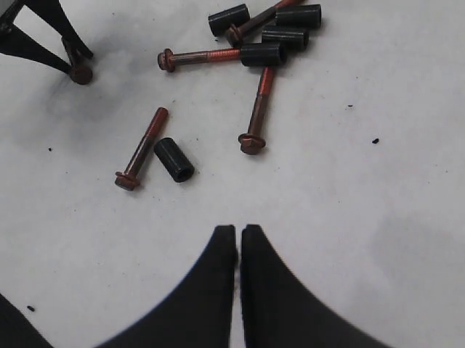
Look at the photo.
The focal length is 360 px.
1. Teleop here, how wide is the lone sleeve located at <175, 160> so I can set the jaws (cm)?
1.7cm.
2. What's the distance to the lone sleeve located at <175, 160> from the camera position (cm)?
26.1cm.
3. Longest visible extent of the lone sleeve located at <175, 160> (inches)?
1.5in.
